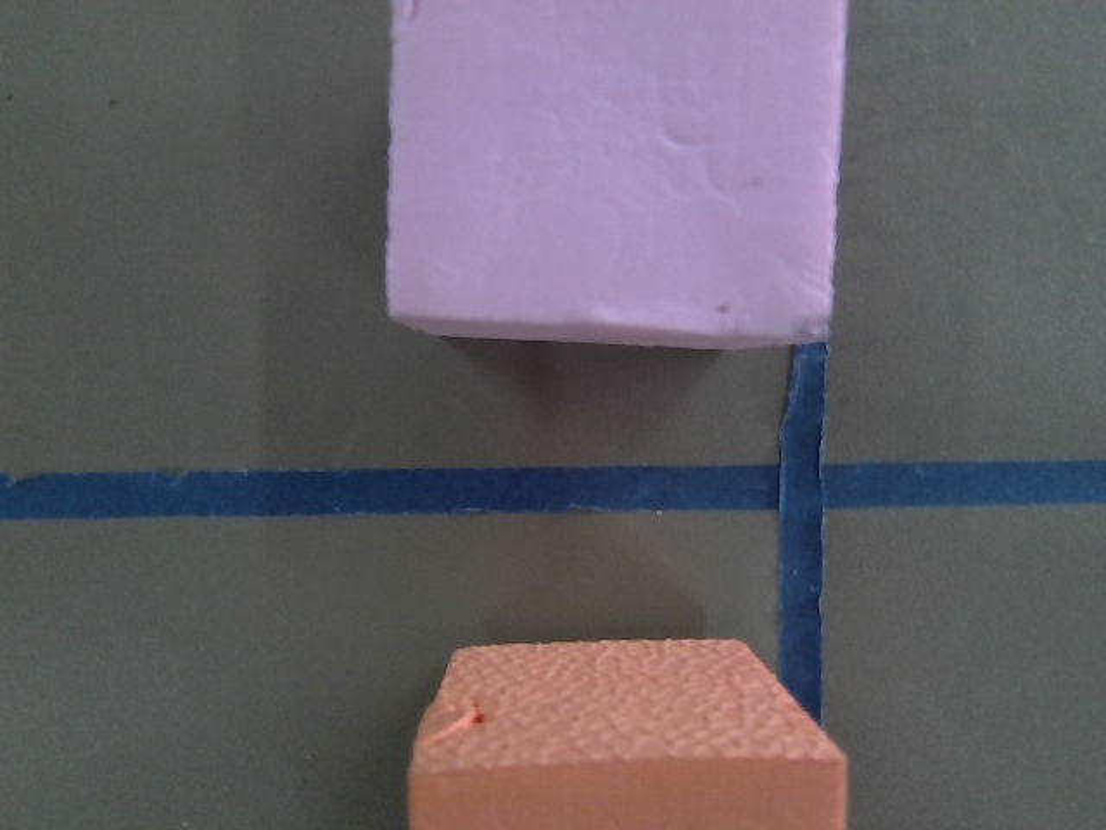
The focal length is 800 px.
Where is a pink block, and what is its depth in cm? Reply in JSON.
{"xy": [616, 165], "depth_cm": 10.8}
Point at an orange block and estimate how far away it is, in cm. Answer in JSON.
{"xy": [635, 734], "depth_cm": 11.5}
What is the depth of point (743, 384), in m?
0.169
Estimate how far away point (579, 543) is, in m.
0.169
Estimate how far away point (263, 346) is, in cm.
16.4
